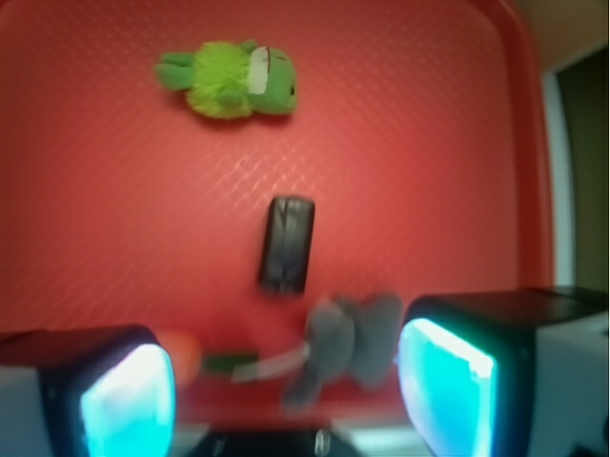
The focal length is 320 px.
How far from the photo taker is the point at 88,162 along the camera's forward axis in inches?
6.60

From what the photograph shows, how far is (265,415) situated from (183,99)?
0.593ft

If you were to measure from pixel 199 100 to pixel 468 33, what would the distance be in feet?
0.590

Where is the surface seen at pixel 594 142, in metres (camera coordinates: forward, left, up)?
(0.193, -0.209, 0.063)

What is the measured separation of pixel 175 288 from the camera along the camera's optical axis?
170mm

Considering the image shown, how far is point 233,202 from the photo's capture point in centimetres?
17.5

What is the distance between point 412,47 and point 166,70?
148 mm

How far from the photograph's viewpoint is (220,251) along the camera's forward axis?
0.174m

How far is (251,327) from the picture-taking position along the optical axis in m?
0.173

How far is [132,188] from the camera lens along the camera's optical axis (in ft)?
0.557

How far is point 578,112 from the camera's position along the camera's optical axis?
0.646 ft

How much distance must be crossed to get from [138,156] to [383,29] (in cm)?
16.6

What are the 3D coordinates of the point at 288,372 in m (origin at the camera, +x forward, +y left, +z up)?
(0.171, 0.001, -0.077)

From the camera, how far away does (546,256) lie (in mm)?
178

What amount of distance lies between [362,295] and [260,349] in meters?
0.065

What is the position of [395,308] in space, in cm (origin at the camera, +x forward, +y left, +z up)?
(16.6, -5.6, -4.0)

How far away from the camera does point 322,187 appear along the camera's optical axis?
0.181 meters

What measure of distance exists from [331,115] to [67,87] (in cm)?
15.2
